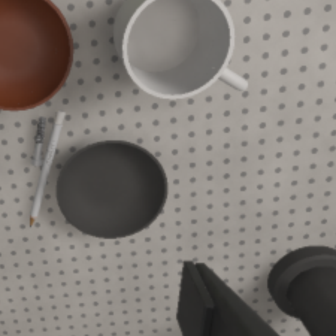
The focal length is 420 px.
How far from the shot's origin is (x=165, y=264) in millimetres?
497

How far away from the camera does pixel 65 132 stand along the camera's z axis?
0.406m

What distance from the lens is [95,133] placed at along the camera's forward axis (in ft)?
1.356

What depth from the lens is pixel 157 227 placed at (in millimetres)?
474

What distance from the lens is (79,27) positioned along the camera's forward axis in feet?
1.206

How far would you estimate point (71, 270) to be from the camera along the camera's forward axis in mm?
478

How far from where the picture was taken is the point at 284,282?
1.673 feet
